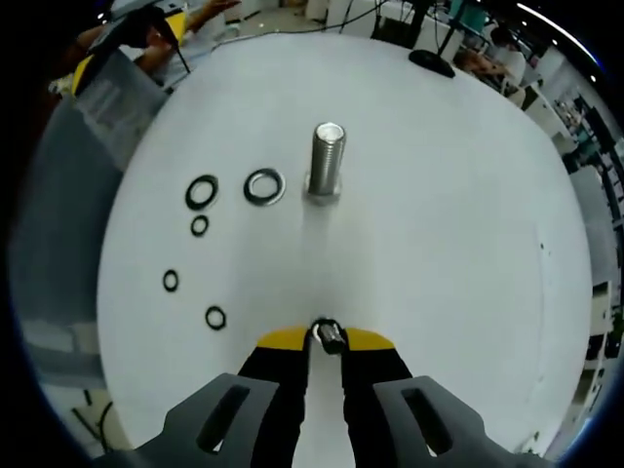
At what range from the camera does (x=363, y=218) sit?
0.520 feet

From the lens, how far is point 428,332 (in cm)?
13.5

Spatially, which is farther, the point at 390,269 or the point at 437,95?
the point at 437,95

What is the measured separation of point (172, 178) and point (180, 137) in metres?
0.059

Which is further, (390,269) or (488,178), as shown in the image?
(488,178)

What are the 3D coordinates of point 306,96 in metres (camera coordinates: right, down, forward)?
(-0.014, -0.166, 0.200)

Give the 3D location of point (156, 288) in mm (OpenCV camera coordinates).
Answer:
(-137, 42, 132)

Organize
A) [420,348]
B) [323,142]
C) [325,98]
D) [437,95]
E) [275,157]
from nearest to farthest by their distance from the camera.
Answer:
[323,142] → [420,348] → [275,157] → [325,98] → [437,95]

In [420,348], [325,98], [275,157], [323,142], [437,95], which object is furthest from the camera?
[437,95]

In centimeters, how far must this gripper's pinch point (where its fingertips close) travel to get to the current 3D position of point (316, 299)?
2.4

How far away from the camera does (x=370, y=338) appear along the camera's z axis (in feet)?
0.287

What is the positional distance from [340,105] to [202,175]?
0.163 meters

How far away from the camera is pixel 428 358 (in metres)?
0.129

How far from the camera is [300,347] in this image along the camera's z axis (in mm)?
82

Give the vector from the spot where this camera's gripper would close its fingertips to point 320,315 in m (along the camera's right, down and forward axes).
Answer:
(-0.003, -0.008, 0.011)

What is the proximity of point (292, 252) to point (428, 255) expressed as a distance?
0.357 feet

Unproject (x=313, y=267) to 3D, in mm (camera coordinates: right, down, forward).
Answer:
(-4, 21, 146)

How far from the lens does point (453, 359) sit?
12.8 cm

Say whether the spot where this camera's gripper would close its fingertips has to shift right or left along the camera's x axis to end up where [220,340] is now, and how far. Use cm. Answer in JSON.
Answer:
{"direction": "left", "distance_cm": 7.6}

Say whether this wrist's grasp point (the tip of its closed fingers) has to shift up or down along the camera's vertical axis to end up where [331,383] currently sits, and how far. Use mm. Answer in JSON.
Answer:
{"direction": "down", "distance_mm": 43}

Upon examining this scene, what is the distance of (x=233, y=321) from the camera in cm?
13.1

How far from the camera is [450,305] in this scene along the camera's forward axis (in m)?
0.142

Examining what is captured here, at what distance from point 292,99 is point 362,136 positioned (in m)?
0.094

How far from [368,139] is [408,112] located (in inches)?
3.44

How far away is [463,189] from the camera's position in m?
0.176

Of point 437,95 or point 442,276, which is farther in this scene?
point 437,95

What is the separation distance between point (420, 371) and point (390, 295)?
0.073 metres
